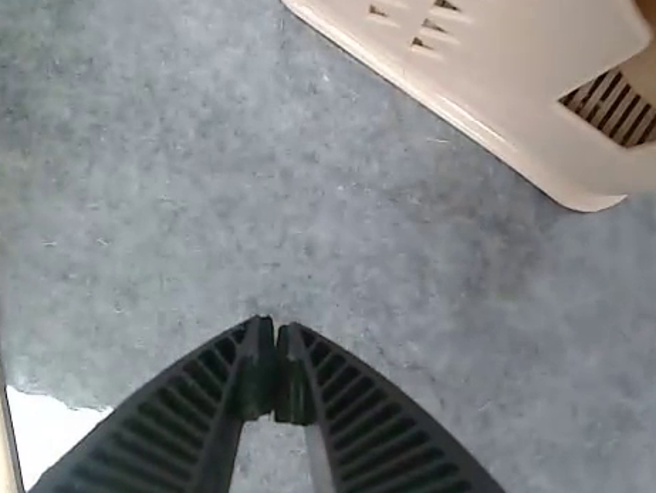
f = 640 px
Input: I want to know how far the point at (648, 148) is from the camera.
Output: 150 millimetres.
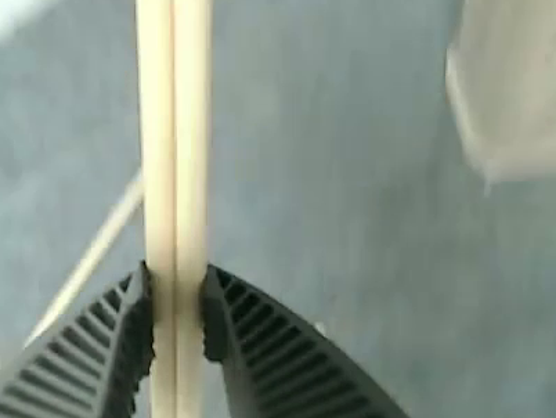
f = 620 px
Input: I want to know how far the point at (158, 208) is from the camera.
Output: 113 millimetres.
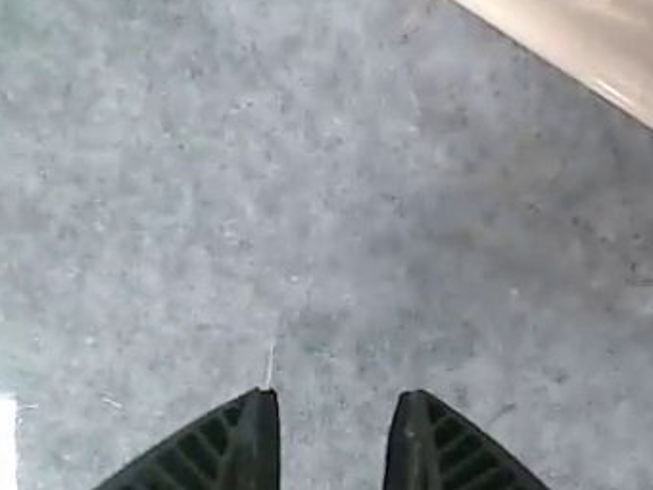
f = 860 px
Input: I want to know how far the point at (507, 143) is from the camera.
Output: 163 millimetres.
